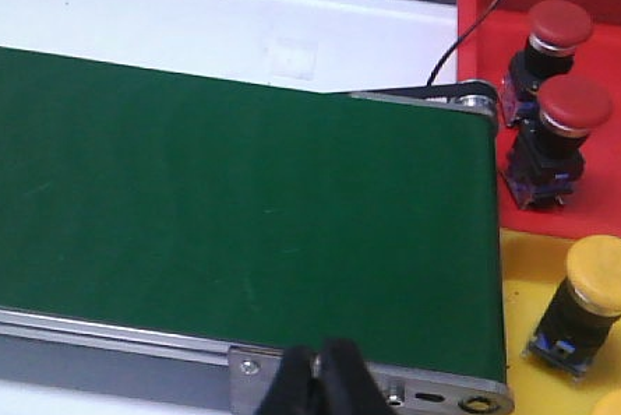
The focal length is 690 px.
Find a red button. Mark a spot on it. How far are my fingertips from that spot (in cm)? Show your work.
Where the fingertips would meet: at (331, 399), depth ~ 11.7 cm
Red button: at (558, 23), depth ~ 39.4 cm
Ahead = object depth - fingertip depth = 39.4 - 11.7 = 27.7 cm
Right of the fingertips ~ 13.7 cm
Down from the fingertips ~ -13.8 cm
Straight-line distance = sqrt(ahead**2 + right**2 + down**2) = sqrt(27.7**2 + 13.7**2 + (-13.8)**2) = 33.8 cm
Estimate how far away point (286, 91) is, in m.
0.359
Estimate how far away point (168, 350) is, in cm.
27.6
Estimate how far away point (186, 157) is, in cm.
32.8
